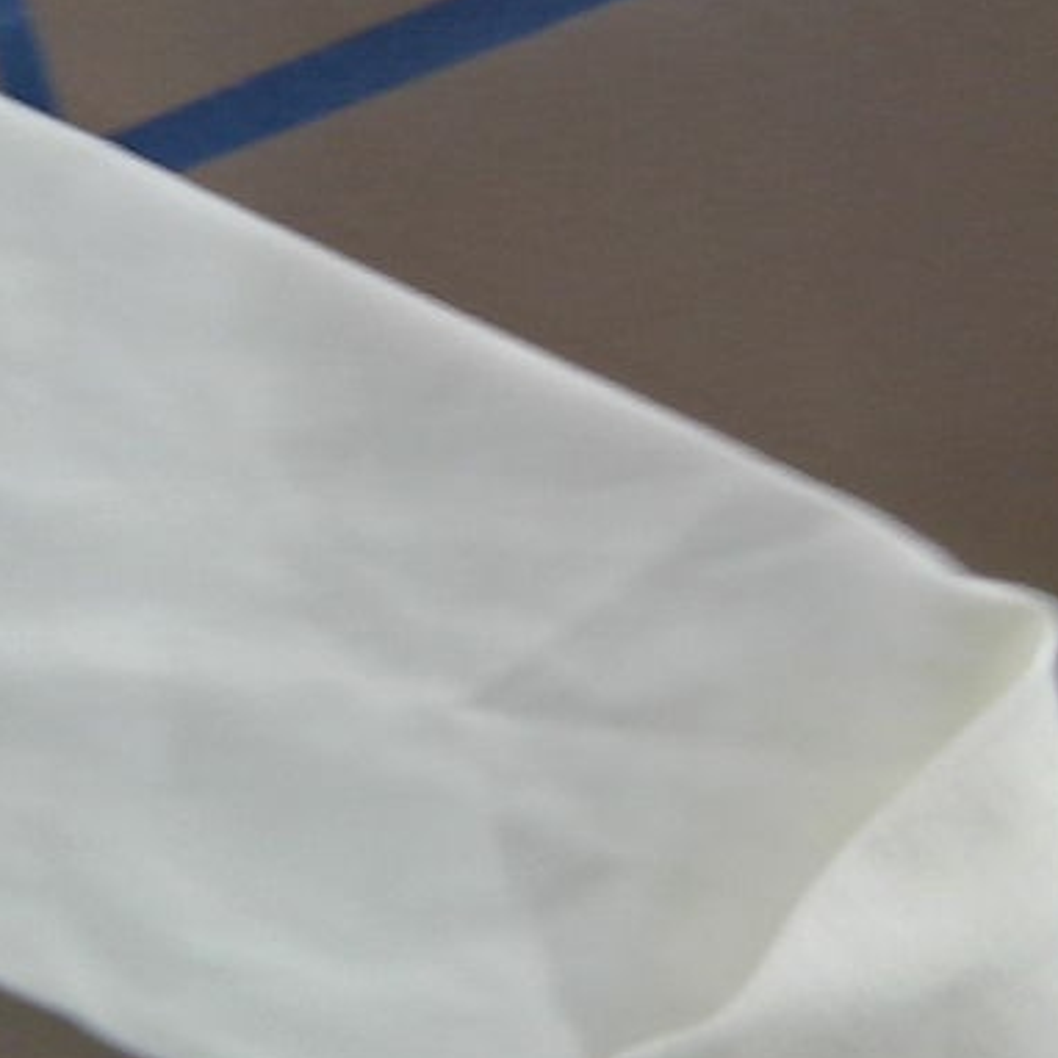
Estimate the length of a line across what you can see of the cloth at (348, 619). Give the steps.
Real span ≈ 13.4 cm
Opposite edges: (141, 1054), (488, 327)
Apparent span = √((488 - 141)² + (1054 - 327)²) = 806 px
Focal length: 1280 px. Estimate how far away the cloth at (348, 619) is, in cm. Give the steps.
Depth = focal length × real span / apparent span = 1280 × 13.4 / 806 = 21.3 cm
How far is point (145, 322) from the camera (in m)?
0.21
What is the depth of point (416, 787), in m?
0.20
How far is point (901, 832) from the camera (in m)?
0.17
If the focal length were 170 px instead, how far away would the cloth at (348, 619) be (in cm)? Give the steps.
Depth = focal length × real span / apparent span = 170 × 13.4 / 806 = 2.8 cm
